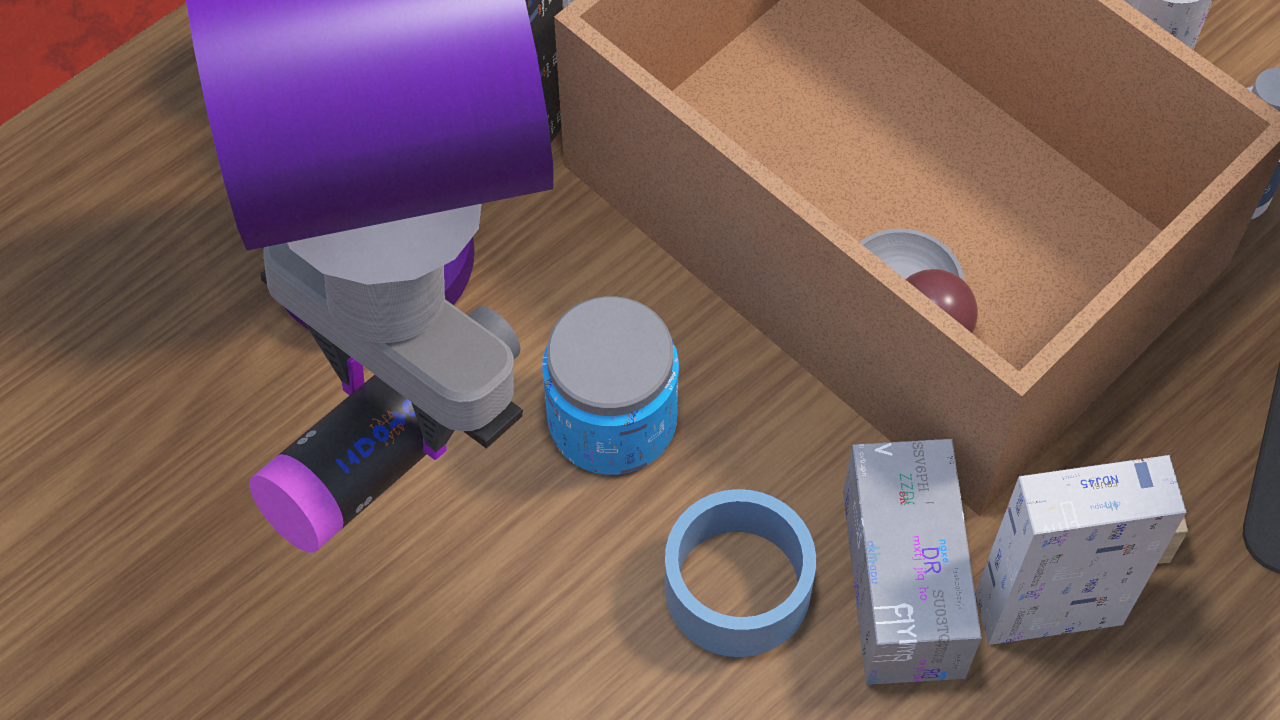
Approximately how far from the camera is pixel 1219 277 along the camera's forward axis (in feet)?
4.628

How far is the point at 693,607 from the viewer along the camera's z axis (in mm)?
1250

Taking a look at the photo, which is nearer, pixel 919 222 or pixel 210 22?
pixel 210 22

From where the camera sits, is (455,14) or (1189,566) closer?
(455,14)

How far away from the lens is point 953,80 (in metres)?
1.484

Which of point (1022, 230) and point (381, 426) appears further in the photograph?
point (1022, 230)

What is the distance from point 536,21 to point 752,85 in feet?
0.696

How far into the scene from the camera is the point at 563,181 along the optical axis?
1449mm

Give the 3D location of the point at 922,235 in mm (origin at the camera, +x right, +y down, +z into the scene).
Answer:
(191, -84, 1404)

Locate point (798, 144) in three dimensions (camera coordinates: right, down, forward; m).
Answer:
(0.111, -0.151, 1.459)

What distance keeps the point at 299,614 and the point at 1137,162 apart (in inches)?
24.63

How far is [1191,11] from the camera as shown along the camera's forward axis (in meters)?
1.417

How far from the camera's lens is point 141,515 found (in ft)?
4.370

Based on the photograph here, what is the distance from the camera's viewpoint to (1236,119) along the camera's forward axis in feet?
4.218

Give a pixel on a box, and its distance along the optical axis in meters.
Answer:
(1078,548), 1.163 meters

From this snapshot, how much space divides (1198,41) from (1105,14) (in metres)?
0.219

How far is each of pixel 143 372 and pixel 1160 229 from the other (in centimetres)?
69.4

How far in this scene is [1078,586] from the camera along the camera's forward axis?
3.998ft
